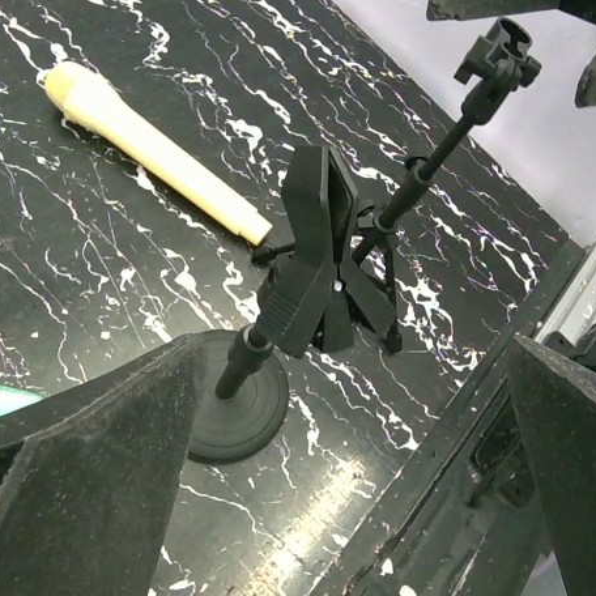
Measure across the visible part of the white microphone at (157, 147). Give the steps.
True size ≈ 23.1 cm
Edges: (50, 72), (270, 226)
Size in pixels = √((270 − 50)² + (226 − 72)²) = 269 px
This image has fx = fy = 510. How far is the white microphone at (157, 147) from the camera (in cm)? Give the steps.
Depth = focal length × true size ÷ size in pixels = 510 × 23.1 ÷ 269 = 43.8 cm
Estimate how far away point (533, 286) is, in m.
0.618
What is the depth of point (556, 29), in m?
0.562
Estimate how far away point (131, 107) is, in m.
0.504
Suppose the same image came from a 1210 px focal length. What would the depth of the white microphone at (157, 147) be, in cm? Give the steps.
Depth = focal length × true size ÷ size in pixels = 1210 × 23.1 ÷ 269 = 103.9 cm
